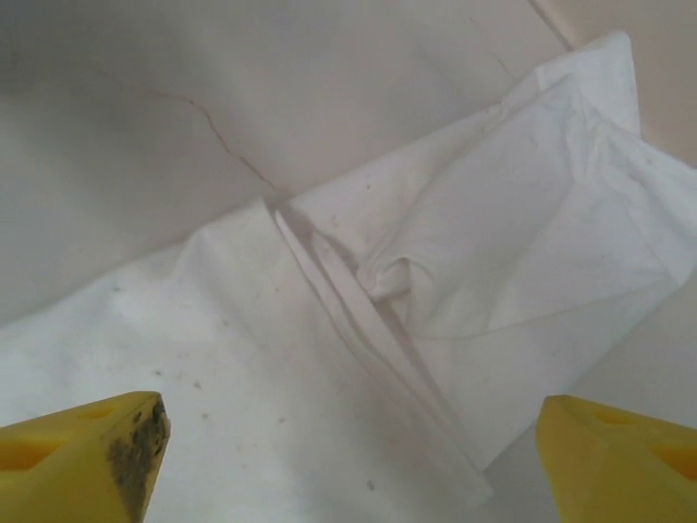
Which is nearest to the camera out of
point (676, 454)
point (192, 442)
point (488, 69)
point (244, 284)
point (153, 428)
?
point (676, 454)

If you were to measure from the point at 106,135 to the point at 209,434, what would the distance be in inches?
6.39

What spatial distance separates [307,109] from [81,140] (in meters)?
0.125

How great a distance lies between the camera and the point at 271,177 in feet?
0.799

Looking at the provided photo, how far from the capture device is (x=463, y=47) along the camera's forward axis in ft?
1.038

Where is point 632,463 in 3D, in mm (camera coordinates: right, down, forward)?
(45, 32, 67)

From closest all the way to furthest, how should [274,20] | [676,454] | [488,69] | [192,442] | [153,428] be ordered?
1. [676,454]
2. [153,428]
3. [192,442]
4. [274,20]
5. [488,69]

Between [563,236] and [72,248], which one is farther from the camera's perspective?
[563,236]

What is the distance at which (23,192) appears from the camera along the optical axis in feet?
0.675

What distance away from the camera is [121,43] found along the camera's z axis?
0.791ft

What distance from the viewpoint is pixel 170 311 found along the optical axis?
20.9 cm

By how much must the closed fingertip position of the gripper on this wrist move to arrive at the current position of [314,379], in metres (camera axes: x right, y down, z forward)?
(-0.018, 0.027, 0.125)

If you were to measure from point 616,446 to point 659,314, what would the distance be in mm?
286

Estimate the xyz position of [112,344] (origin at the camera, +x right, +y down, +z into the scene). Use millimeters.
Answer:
(-109, 39, 198)

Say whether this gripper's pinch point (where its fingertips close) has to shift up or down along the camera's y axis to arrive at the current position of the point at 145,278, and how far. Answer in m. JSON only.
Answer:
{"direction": "up", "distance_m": 0.025}

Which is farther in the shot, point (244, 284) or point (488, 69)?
point (488, 69)

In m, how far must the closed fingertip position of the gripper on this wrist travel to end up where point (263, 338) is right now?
0.131

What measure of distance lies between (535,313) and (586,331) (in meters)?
0.040

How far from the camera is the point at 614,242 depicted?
30.4 cm

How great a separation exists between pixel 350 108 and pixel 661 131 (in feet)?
0.887

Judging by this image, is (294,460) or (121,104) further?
(121,104)

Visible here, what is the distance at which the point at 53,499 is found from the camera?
0.208 feet

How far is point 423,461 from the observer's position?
22.3 centimetres

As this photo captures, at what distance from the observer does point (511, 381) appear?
25.0cm

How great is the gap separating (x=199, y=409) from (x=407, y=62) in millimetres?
255

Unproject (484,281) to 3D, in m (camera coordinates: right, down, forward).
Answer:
(0.085, 0.012, 0.264)

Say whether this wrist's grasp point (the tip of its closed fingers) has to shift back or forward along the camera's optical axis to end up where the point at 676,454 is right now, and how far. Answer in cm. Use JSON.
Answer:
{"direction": "back", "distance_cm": 2.3}
